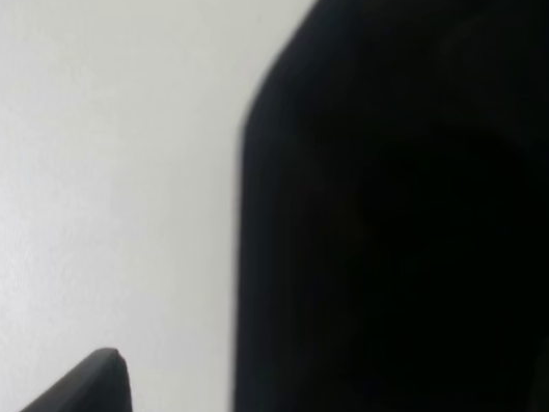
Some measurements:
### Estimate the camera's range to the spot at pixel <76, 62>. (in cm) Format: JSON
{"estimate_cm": 16.9}

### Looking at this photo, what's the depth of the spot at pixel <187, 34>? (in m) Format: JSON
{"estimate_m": 0.168}

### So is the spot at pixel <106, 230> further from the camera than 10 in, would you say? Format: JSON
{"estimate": false}

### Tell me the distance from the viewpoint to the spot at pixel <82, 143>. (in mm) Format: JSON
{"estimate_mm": 172}

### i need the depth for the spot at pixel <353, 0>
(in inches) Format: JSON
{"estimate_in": 6.5}

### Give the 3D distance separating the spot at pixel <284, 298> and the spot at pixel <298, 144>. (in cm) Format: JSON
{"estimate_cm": 4.3}

